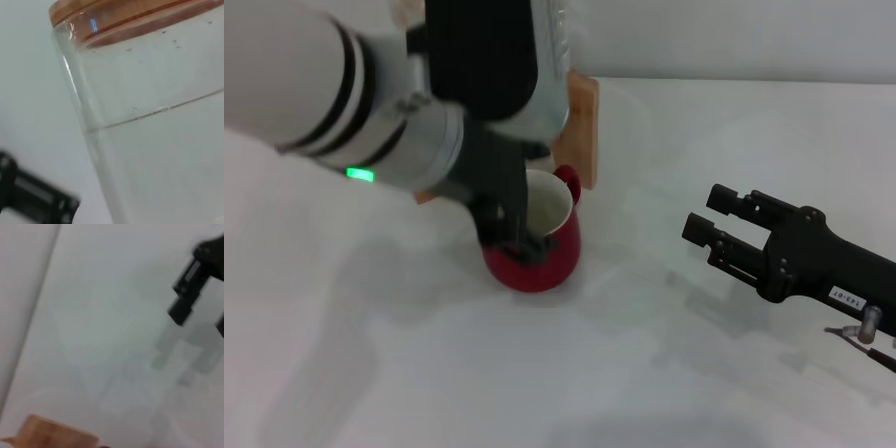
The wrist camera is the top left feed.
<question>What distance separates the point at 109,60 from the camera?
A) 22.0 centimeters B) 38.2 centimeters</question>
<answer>B)</answer>
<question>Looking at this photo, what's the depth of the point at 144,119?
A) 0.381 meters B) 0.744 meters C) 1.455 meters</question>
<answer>A)</answer>
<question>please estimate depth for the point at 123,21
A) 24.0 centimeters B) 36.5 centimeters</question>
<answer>B)</answer>
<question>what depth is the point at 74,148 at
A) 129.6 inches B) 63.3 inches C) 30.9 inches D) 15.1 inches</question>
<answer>C)</answer>
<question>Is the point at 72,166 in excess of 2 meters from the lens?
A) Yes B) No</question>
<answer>B)</answer>
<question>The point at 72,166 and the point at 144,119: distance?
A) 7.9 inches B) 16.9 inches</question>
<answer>B)</answer>
